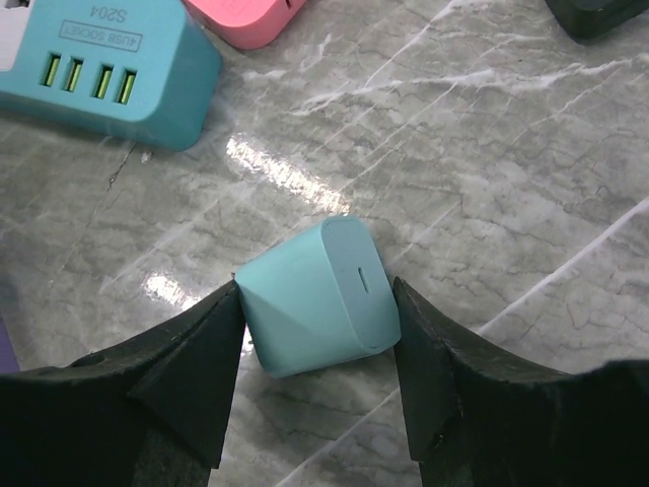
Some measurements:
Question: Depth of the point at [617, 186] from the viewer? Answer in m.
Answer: approximately 0.147 m

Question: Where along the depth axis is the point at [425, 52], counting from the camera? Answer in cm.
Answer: approximately 16.0 cm

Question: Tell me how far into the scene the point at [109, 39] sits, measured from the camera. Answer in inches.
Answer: approximately 5.6 in

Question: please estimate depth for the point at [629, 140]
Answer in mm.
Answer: approximately 148 mm

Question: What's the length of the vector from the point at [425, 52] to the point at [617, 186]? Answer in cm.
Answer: approximately 8.9 cm

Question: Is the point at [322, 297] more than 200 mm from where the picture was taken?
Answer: no

